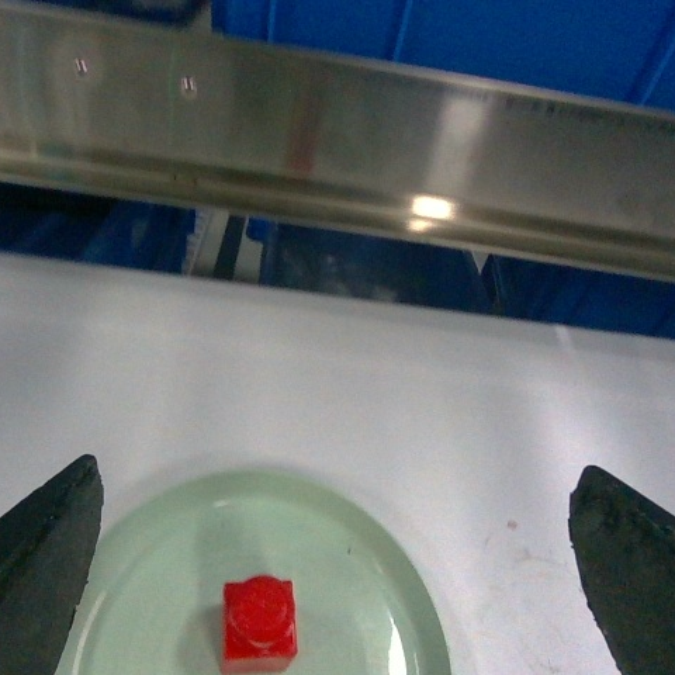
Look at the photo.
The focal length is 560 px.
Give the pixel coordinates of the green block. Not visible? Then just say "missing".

missing

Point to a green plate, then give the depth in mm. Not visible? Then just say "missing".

(388, 561), 296 millimeters

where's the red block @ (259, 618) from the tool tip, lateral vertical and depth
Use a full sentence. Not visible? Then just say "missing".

Your fingertips get to the red block @ (259, 618) if you move the hand 21 millimeters to the left, 138 millimeters down and 67 millimeters forward.

